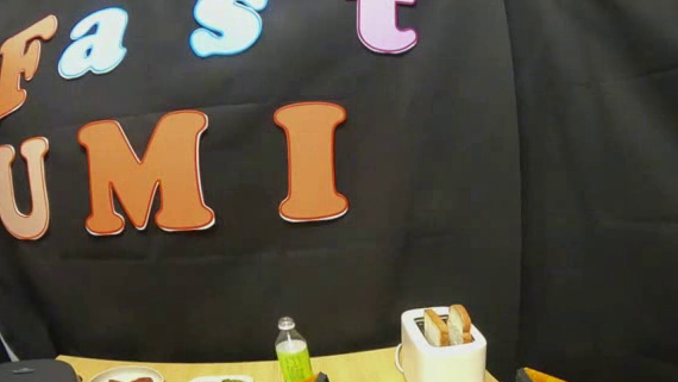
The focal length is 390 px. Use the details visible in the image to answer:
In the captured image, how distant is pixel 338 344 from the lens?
0.910 m

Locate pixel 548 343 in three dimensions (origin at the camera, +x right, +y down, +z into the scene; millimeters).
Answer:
(535, 460, 812)

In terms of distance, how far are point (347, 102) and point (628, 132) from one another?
2.105 feet

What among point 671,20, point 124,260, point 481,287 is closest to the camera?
point 671,20

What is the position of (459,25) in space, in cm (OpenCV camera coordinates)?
(30.4, -51.6, 90.6)

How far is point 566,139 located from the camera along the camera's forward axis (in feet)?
2.557

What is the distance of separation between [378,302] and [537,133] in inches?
25.19

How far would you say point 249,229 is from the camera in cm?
87.6

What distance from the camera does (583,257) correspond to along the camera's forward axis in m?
0.733

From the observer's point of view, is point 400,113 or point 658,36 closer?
point 658,36

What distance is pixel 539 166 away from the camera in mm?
866

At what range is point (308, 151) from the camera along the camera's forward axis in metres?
0.881

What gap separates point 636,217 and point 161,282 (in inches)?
43.58

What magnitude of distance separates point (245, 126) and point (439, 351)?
2.209 ft

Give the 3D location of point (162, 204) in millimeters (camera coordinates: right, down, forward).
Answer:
(-431, 30, 848)

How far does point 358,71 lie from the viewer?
882 mm

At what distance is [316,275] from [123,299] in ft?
1.758

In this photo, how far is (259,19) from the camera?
0.850m

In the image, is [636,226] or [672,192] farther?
[636,226]

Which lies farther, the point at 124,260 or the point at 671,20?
the point at 124,260

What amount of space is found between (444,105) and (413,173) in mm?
212

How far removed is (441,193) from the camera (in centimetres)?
91.5

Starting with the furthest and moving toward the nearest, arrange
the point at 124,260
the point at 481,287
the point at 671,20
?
the point at 481,287, the point at 124,260, the point at 671,20
